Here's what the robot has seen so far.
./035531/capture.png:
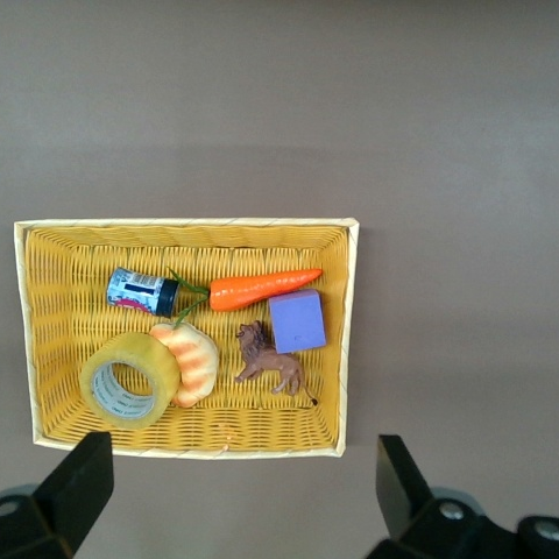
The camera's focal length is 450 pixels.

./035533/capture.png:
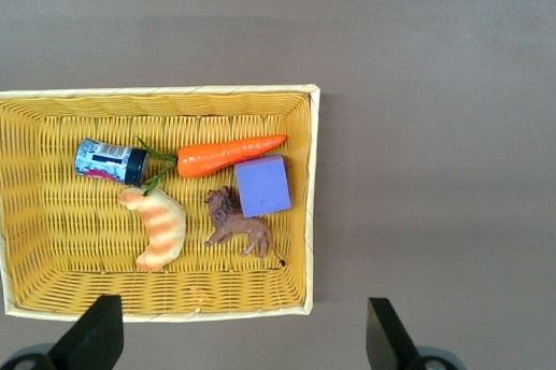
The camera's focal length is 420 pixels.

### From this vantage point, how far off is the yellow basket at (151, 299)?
0.543 m

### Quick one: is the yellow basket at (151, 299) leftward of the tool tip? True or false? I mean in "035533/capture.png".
true

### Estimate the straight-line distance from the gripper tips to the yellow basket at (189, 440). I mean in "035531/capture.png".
0.439 m

